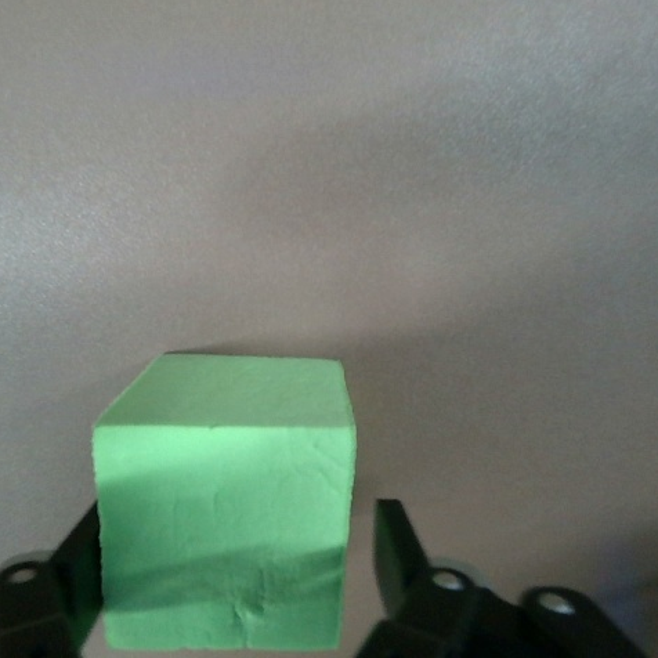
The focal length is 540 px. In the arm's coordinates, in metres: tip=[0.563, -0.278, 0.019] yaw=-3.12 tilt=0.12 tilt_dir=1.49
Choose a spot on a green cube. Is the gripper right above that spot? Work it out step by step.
Green cube: pixel (223, 527)
Spot straight below the gripper: (249, 534)
Offset right in the picture ≈ -0.002 m
Offset up in the picture ≈ 0.024 m
Picture right, in the arm's axes = (cos(yaw), sin(yaw)) = (cos(-3.12), sin(-3.12)) = (-1.000, -0.022)
Picture up, in the arm's axes = (-sin(yaw), cos(yaw)) = (0.022, -1.000)
Move = offset right × picture right + offset up × picture up = -0.002 × (-1.000, -0.022) + 0.024 × (0.022, -1.000) = (0.003, -0.024) m
New position = tip + move = (0.563, -0.278) + (0.003, -0.024) = (0.566, -0.302) m
Length of the move = √(0.003² + (-0.024)²) = 0.024 m
Lined up (within 0.02 m)? 0.024 ≥ 0.02, so no
